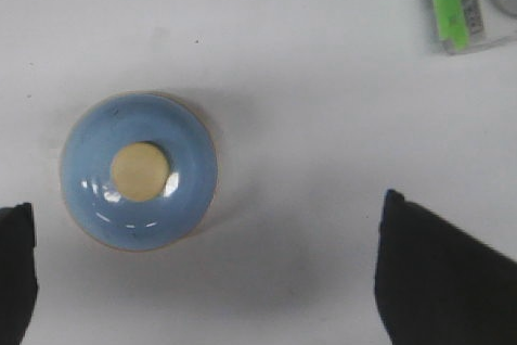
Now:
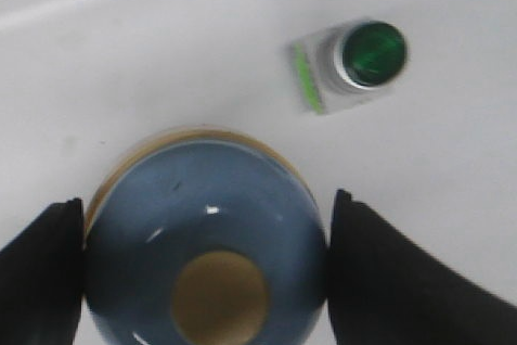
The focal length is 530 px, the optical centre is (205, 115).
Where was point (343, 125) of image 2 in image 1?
[466, 77]
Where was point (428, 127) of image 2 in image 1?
out of view
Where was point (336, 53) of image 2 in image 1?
out of view
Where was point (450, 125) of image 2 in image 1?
out of view
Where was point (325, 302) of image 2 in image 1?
on the gripper
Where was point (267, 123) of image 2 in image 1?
[382, 57]
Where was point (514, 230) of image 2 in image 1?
out of view
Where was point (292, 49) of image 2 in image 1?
out of view
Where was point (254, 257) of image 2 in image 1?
moved
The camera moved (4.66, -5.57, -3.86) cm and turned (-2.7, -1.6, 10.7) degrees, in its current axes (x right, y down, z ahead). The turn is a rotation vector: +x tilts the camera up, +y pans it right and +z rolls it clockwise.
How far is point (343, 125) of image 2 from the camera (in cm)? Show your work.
Same point in image 1: (466, 77)
Lens distortion: small
With the camera's turn undone = (466, 77) rotated by (2.7, 1.6, -10.7) degrees = (472, 1)
Parallax in x = 472 - 343 = 129 px
Pixels from centre = 472 - 205 = 267 px
Depth = (focal length × move right - pixels from centre × move ahead) / parallax = (530 × 4.66 - 267 × (-3.86)) / 129 = (2469.8 - (-1030.62)) / 129 = 3500.42 / 129 = 27.1 cm
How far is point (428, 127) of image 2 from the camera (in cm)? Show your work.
Same point in image 1: out of view, so can't triangulate
Depth by eye ≈ 27.6 cm
